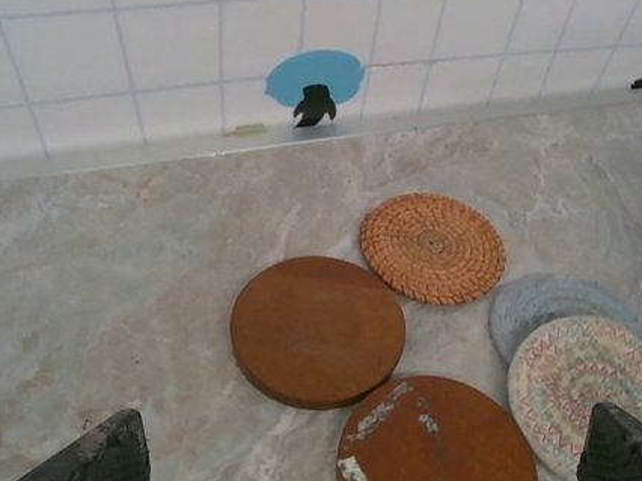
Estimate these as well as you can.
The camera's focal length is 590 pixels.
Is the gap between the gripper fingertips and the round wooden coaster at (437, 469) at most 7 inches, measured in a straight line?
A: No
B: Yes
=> A
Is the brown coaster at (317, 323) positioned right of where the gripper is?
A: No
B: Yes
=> A
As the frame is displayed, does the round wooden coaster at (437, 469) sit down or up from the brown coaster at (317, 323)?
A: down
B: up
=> A
